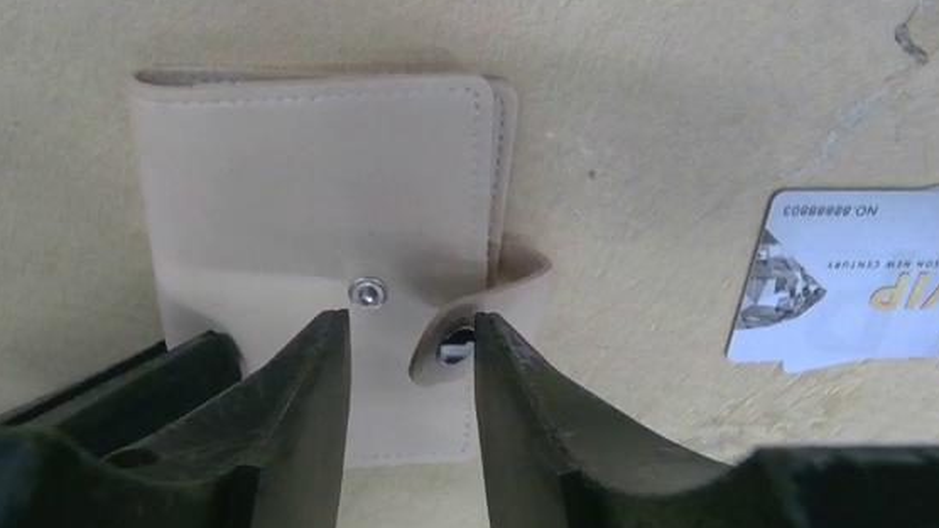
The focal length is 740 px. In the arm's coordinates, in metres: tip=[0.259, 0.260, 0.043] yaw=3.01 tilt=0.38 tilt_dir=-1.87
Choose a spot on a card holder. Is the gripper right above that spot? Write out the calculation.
Card holder: pixel (326, 177)
Going straight down, the gripper lands at: (407, 283)
Error right in the image ≈ -0.017 m
Error up in the image ≈ 0.025 m
Image right, in the arm's axes = (cos(yaw), sin(yaw)) = (cos(3.01), sin(3.01)) = (-0.991, 0.131)
Image up, in the arm's axes = (-sin(yaw), cos(yaw)) = (-0.131, -0.991)
Move = error right × image right + error up × image up = -0.017 × (-0.991, 0.131) + 0.025 × (-0.131, -0.991) = (0.014, -0.027) m
Target = tip + move = (0.259, 0.260) + (0.014, -0.027) = (0.273, 0.233) m
Distance to move = √(0.014² + (-0.027)²) = 0.030 m
Lined up (within 0.02 m)? 0.030 ≥ 0.02, so no
